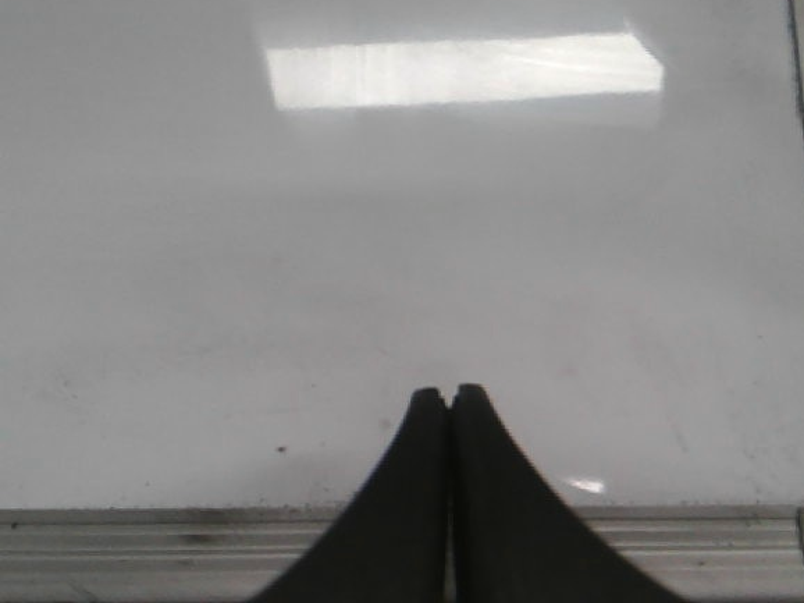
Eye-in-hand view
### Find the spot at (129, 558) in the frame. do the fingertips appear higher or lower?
higher

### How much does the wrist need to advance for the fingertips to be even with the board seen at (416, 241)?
0.052 m

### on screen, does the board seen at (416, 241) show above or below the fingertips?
above

